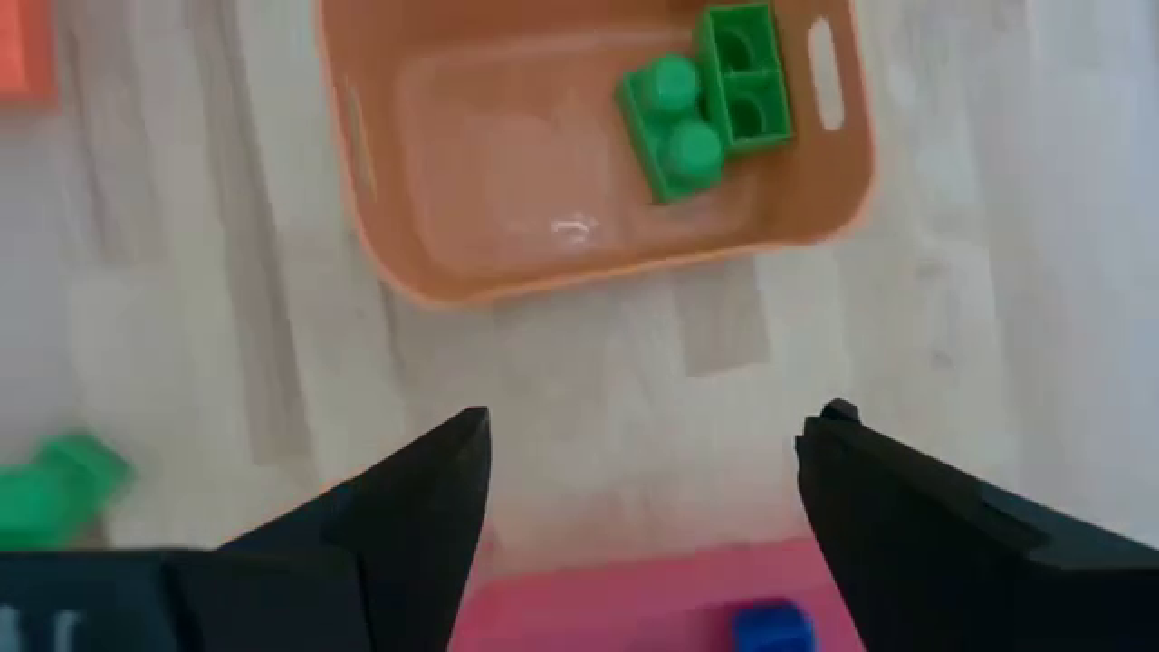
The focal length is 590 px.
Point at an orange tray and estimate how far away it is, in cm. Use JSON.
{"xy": [500, 200], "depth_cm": 28.3}
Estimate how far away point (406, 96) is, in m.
0.275
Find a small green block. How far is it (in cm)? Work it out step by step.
Pixel: (678, 147)
Opposite edges: (650, 64), (695, 192)
Apparent span = sqrt((695 - 650)**2 + (192 - 64)**2) = 136 px
True span ~ 6.0 cm
Distance from the camera = focal length * true span / apparent span = 590 * 6.0 / 136 = 26.0 cm
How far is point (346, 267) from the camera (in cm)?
27.4
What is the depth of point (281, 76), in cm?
26.8
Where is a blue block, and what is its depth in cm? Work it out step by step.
Pixel: (770, 627)
Opposite edges: (734, 627), (812, 627)
Apparent span = 812 - 734 = 78 px
True span ~ 3.5 cm
Distance from the camera = focal length * true span / apparent span = 590 * 3.5 / 78 = 26.5 cm
